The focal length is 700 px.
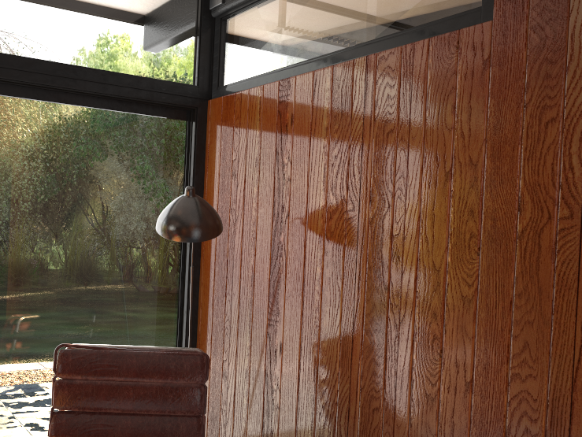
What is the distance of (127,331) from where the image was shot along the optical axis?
10.5 feet

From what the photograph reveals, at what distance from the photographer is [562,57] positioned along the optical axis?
178 cm

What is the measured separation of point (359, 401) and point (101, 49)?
6.19 feet

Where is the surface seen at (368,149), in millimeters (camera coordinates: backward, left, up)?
(-2377, -259, 233)

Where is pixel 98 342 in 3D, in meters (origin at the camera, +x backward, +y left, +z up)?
(-3.14, 0.88, -0.56)

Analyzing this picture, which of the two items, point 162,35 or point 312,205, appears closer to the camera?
point 312,205

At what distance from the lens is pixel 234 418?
302cm

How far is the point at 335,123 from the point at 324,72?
0.21 metres

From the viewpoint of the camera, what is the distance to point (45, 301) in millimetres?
3000

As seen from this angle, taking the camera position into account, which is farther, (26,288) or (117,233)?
(117,233)

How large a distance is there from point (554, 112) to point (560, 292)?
450mm

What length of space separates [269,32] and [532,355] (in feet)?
5.91

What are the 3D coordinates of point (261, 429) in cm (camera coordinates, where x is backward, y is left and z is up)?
(-284, 12, -87)

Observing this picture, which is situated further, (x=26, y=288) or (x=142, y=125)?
(x=142, y=125)

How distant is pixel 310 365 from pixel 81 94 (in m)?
1.57

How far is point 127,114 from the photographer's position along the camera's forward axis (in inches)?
126

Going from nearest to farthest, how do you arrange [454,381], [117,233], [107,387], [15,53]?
[454,381]
[107,387]
[15,53]
[117,233]

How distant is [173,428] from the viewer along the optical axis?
2.57 meters

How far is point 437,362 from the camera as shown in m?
2.06

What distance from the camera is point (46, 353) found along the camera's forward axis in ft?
9.85

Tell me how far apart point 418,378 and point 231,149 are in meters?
1.46

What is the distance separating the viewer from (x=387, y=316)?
226 cm

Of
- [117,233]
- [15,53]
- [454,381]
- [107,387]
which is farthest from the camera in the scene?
[117,233]
